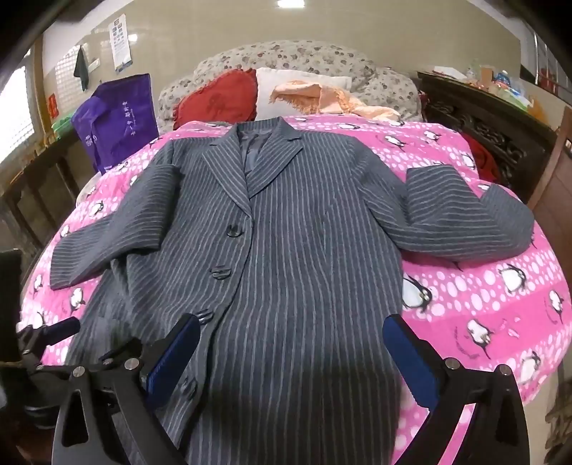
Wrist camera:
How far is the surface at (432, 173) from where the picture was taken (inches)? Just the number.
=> 9.1
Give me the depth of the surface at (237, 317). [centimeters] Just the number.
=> 19.8
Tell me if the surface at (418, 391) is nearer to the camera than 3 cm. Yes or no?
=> No
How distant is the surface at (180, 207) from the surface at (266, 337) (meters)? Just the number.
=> 0.247
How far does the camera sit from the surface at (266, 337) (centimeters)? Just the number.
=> 18.4
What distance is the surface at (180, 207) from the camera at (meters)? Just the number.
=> 0.314
